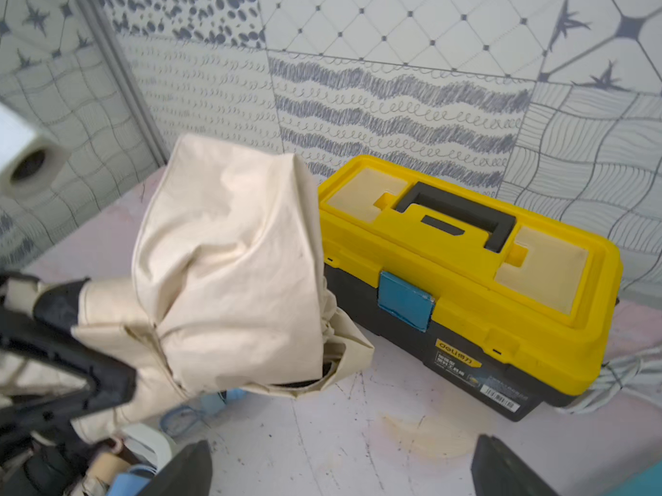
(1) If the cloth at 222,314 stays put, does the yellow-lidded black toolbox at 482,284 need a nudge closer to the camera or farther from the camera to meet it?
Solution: closer
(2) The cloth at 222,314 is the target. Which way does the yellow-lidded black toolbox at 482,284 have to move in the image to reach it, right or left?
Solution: left
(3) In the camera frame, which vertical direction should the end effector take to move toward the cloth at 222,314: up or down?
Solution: up
